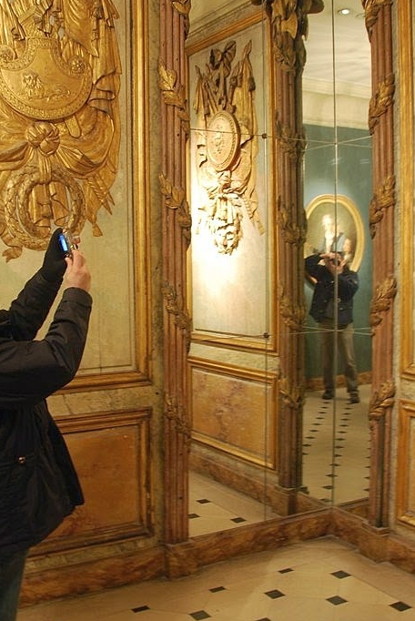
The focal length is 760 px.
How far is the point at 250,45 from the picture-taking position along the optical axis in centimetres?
433

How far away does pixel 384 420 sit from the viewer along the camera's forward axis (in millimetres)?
4321

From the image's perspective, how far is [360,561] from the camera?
4.32m

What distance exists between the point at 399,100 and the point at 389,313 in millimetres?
1154

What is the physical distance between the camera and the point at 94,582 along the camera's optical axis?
12.7 ft

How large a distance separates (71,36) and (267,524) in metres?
2.87

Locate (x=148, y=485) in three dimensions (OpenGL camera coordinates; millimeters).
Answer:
(-316, -941, -4076)

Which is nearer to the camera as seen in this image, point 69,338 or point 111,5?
point 69,338

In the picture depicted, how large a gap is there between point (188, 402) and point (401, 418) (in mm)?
1185

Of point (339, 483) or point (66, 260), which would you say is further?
point (339, 483)

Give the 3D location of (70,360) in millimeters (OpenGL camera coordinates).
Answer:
(-421, -153, -2333)

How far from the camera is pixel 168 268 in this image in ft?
13.2

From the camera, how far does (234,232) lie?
171 inches

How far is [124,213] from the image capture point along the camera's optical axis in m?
3.95

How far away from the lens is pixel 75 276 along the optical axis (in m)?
2.50

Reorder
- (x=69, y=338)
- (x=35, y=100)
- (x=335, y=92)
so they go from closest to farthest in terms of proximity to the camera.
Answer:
(x=69, y=338), (x=35, y=100), (x=335, y=92)

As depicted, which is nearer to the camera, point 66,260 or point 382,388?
point 66,260

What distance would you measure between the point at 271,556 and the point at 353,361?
1231mm

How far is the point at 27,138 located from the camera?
3.67m

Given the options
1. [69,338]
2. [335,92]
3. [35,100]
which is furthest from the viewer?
[335,92]

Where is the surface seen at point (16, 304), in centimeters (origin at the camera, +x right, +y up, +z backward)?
(-73, 2, -291)

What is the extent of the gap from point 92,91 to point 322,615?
2807mm

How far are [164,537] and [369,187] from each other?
2274 millimetres
